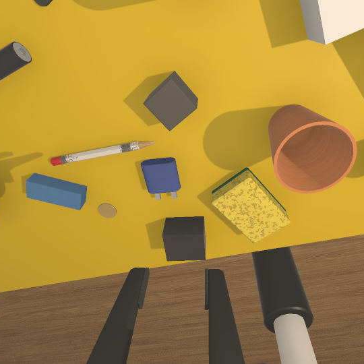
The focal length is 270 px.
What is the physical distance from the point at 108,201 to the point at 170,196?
0.288 ft

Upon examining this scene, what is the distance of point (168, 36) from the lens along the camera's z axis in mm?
269

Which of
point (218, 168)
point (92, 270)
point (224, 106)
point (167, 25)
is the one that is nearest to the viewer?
point (167, 25)

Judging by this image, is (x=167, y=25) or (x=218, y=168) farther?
(x=218, y=168)

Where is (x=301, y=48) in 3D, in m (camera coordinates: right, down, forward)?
(0.119, -0.134, 0.262)

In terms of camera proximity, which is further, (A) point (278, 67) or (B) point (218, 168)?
(B) point (218, 168)

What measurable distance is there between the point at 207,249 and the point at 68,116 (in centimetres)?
26.9

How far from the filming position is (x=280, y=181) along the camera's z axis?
249mm

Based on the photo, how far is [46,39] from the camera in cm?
28.2

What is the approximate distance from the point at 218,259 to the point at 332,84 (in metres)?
1.15

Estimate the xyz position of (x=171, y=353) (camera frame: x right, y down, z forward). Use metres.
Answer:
(-0.068, 1.167, 1.849)

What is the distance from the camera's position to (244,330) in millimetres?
1645

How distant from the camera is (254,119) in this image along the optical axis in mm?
306

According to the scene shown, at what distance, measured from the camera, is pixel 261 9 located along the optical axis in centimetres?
24.9

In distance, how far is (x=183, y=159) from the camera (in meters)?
0.34

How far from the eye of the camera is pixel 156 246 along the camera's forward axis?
42.8cm

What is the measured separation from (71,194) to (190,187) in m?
0.15

